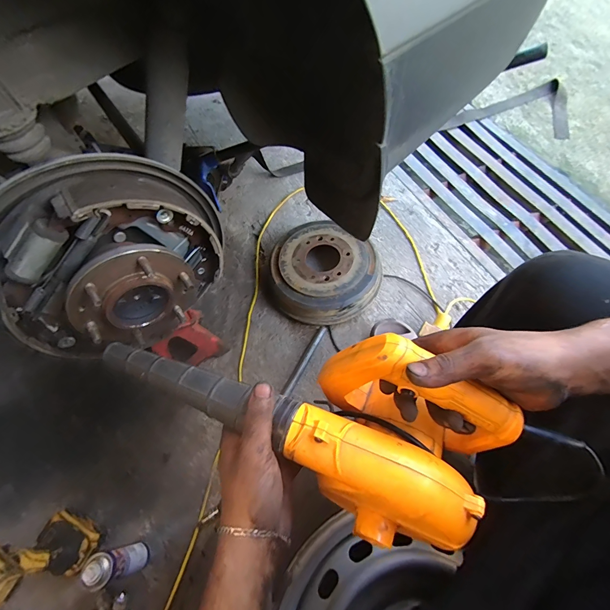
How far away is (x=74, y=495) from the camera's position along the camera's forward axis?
0.730m

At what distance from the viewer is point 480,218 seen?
1.027 meters

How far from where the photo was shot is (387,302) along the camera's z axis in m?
0.914

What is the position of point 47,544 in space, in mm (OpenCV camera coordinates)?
(-474, 441, 594)

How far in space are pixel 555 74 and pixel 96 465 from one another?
224.3 cm

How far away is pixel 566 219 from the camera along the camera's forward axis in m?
1.049

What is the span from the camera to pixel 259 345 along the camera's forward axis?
2.866 ft

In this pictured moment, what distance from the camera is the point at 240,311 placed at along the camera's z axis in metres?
0.914

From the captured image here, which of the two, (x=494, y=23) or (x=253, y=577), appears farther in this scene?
(x=494, y=23)

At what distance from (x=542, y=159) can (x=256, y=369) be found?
4.180ft

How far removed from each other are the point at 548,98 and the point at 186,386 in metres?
1.791

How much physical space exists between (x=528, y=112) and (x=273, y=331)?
136.3cm

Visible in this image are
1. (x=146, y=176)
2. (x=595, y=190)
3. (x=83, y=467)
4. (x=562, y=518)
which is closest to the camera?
(x=562, y=518)

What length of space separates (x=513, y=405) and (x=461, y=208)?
939 mm

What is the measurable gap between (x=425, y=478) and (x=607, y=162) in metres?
1.505

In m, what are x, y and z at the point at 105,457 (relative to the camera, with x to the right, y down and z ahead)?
(-0.479, 0.366, 0.773)

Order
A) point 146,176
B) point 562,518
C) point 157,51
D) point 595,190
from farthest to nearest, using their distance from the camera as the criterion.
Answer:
1. point 595,190
2. point 157,51
3. point 146,176
4. point 562,518

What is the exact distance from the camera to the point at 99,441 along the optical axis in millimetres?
794

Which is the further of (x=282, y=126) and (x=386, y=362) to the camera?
(x=282, y=126)

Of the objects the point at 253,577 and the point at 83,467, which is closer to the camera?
the point at 253,577

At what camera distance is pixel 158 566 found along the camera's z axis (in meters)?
0.646

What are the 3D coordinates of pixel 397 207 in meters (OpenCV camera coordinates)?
(0.305, -0.319, 1.058)

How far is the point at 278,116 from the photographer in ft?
2.075
